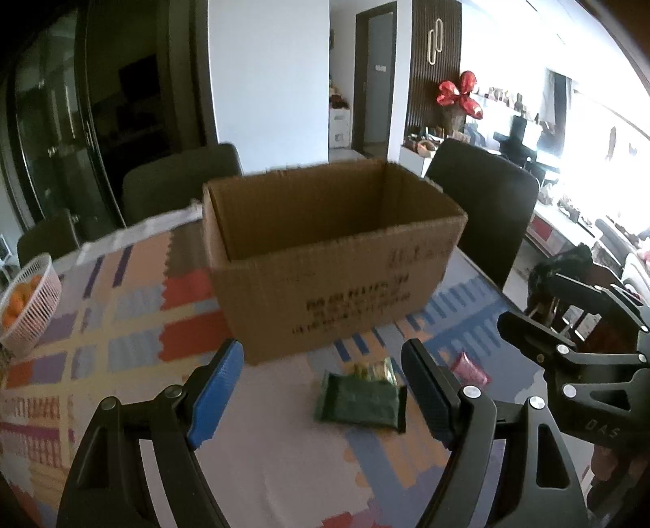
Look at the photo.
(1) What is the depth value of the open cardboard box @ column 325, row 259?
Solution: It's 17.6cm away.
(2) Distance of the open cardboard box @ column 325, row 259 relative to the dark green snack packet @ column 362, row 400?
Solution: About 13.9cm apart.
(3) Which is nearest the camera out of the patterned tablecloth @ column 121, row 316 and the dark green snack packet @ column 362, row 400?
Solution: It looks like the dark green snack packet is nearer.
